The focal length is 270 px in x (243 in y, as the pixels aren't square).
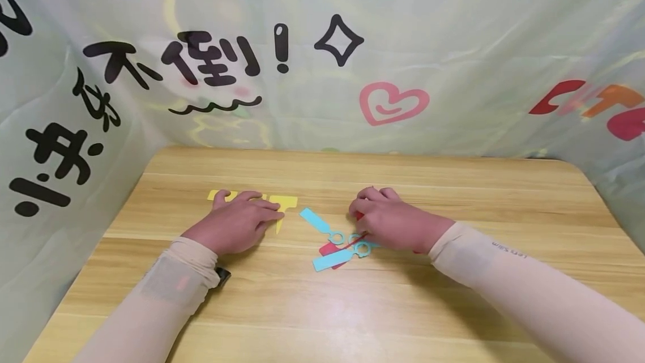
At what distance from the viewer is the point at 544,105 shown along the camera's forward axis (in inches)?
19.31

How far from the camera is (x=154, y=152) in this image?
0.622 m

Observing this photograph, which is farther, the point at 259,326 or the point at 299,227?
the point at 299,227

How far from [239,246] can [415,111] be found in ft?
1.337

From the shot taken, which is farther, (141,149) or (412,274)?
(141,149)

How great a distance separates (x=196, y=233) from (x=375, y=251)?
301mm

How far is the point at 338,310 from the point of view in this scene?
1.394ft

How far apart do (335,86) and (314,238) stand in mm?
308

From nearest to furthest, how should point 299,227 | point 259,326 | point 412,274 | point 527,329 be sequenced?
point 527,329 → point 259,326 → point 412,274 → point 299,227

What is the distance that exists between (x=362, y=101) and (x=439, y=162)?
0.271 m

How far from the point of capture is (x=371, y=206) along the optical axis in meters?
0.437

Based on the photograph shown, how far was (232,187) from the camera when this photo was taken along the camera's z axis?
0.564 m

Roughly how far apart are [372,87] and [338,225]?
28.6 centimetres

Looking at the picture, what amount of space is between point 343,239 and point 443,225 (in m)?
0.188

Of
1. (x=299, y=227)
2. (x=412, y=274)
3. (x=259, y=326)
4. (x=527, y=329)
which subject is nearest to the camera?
(x=527, y=329)

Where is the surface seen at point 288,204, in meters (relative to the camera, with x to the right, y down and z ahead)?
(-0.069, 0.053, 0.545)

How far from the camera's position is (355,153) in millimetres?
649

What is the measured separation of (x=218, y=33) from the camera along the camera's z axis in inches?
14.96

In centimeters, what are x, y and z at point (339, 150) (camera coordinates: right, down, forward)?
(4.0, -8.4, 64.4)

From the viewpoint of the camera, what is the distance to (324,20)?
365 millimetres

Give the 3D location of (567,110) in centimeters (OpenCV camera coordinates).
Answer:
(45.8, -14.8, 50.4)

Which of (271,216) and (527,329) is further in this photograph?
(271,216)

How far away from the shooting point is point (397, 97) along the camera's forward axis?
0.467m
